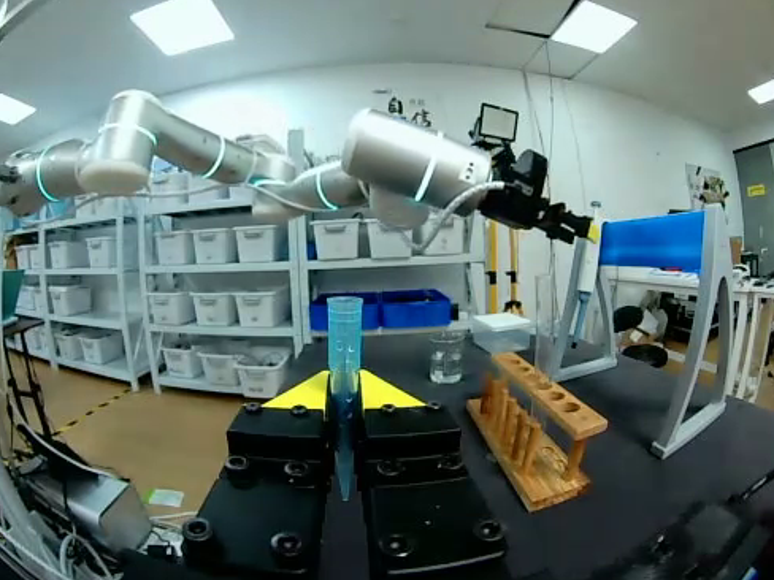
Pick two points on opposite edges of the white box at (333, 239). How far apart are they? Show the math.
Physical size: about 25.4 cm
Opposite edges: (314, 239), (357, 239)
Apparent size = 357 - 314 = 43 px
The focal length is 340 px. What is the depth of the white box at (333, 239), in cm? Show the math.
Distance = focal length * physical size / apparent size = 340 * 25.4 / 43 = 200.8 cm
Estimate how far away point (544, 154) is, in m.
2.471
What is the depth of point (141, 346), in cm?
229.8
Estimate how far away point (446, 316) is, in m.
1.908
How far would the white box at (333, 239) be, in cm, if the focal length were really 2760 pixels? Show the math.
Distance = focal length * physical size / apparent size = 2760 * 25.4 / 43 = 1630.3 cm
